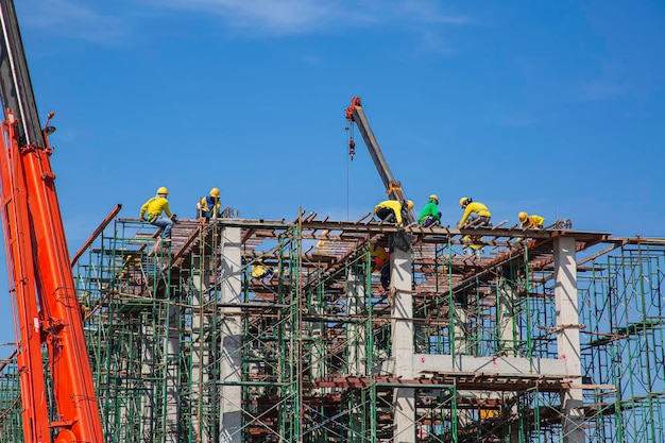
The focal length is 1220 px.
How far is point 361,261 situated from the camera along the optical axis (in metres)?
42.6

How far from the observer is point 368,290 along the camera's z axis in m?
38.4

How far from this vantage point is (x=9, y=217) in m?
25.9

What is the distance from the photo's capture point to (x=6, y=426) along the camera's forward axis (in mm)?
60938

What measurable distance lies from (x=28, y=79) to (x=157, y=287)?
59.8ft

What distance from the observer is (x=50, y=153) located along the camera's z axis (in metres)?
26.3

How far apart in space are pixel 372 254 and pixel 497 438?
28.5 ft

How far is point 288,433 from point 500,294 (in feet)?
30.0

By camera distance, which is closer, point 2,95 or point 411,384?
point 2,95

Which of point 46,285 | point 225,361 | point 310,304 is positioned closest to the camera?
point 46,285

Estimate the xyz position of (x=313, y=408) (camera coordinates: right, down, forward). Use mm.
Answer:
(-641, 6451, 42219)

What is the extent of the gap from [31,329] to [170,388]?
20456 mm

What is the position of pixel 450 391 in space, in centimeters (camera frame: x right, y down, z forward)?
(382, 548, 3947)

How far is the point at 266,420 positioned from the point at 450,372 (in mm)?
8338

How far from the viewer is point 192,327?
39.0 m

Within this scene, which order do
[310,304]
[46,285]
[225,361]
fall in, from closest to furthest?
[46,285] → [225,361] → [310,304]

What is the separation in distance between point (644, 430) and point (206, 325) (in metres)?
14.4

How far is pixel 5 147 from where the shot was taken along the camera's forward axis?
85.5 ft

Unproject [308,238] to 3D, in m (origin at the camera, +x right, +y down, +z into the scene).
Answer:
(-0.77, 0.54, 39.19)

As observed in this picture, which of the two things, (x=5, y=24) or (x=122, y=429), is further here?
(x=122, y=429)

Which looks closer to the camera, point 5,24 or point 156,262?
point 5,24

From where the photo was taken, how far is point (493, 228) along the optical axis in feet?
130

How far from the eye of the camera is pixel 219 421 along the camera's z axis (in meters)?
39.2
